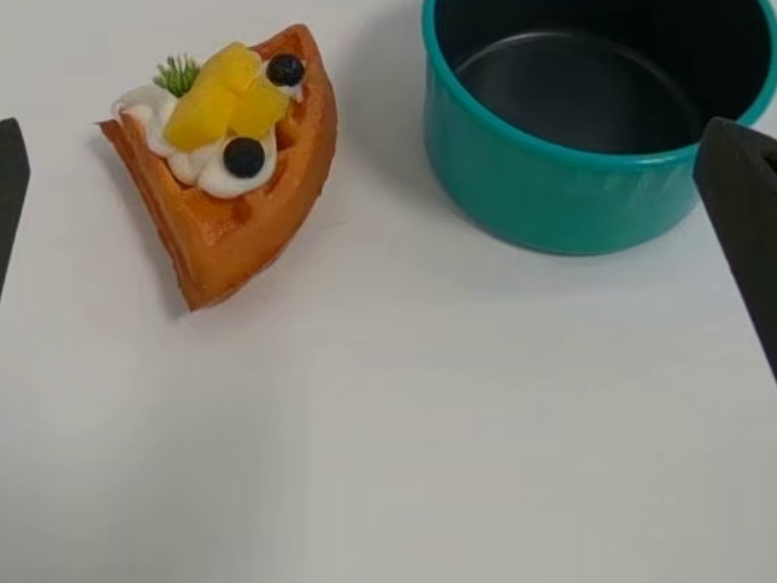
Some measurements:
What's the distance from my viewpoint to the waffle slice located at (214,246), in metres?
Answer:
0.292 metres
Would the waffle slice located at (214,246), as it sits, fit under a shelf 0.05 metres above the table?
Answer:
Yes
